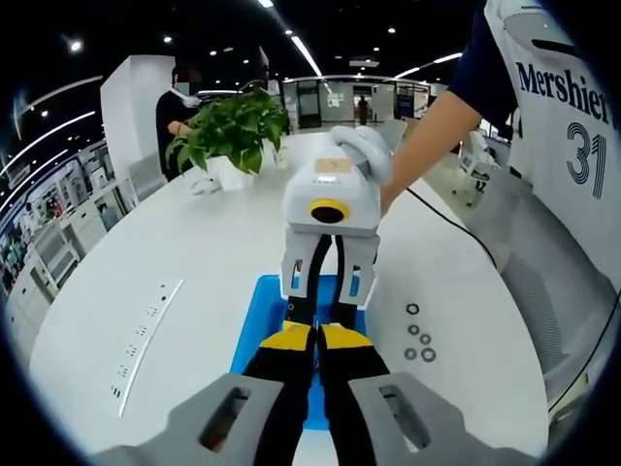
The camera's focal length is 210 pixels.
Between the potted plant seen at (234,127) and the container seen at (255,321), the lens is nearest to the container.
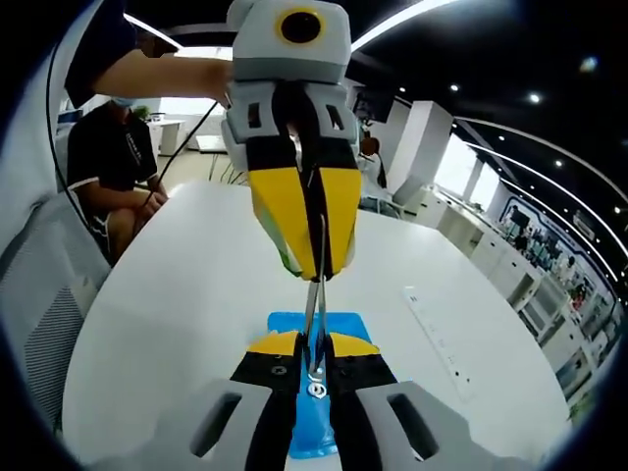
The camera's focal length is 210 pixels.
Between point (188,368) and point (346,364), the lens is nearest to point (346,364).
